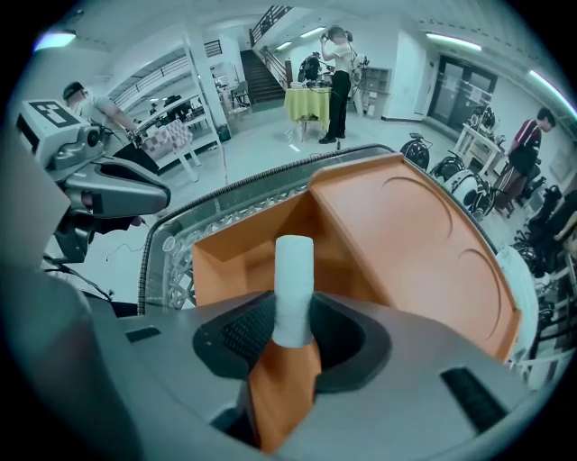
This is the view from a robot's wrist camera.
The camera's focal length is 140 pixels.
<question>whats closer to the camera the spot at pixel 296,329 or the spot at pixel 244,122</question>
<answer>The spot at pixel 296,329.</answer>
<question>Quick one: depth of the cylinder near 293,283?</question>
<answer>About 0.096 m.</answer>
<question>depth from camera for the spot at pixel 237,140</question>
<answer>About 2.133 m.</answer>
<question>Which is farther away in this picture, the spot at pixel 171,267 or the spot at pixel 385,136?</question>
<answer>The spot at pixel 385,136.</answer>
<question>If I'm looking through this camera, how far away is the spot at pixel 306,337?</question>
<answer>About 0.090 m.</answer>
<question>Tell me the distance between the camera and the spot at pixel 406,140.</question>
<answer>About 1.792 m.</answer>
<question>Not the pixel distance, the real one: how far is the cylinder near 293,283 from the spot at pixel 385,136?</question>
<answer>About 2.885 m.</answer>
